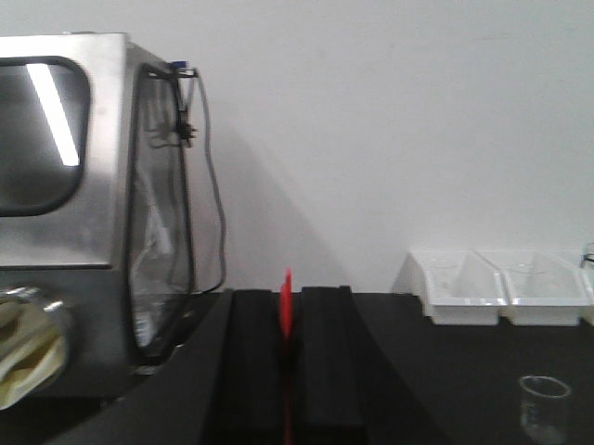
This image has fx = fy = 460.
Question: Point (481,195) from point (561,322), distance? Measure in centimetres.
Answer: 33.3

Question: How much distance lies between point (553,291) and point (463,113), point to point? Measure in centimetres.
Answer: 44.5

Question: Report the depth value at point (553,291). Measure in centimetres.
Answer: 97.7

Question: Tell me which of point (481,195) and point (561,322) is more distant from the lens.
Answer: point (481,195)

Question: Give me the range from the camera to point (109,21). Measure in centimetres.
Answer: 112.3

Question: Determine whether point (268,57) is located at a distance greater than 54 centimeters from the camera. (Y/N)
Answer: Y

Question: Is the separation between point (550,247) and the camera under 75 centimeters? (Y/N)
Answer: N

